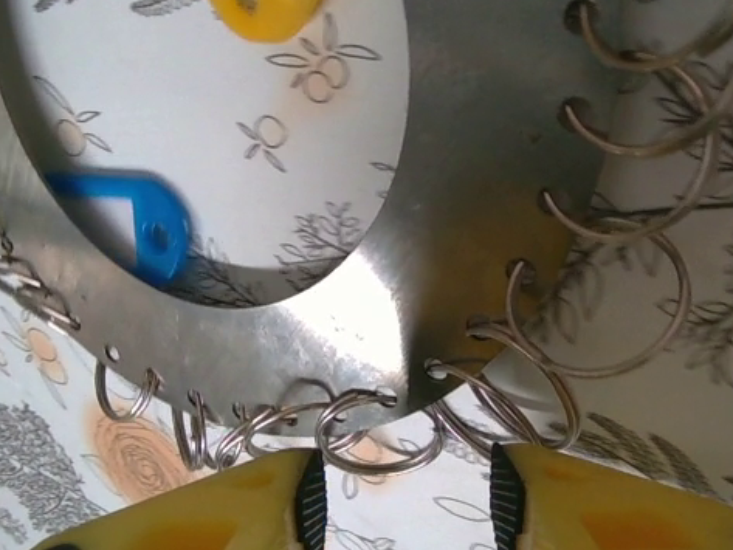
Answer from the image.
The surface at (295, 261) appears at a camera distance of eleven centimetres.
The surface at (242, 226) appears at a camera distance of eleven centimetres.
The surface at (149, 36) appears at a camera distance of eleven centimetres.
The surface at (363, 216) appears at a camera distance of ten centimetres.
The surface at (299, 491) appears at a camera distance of eight centimetres.
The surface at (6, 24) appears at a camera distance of twelve centimetres.
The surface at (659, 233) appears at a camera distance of eight centimetres.
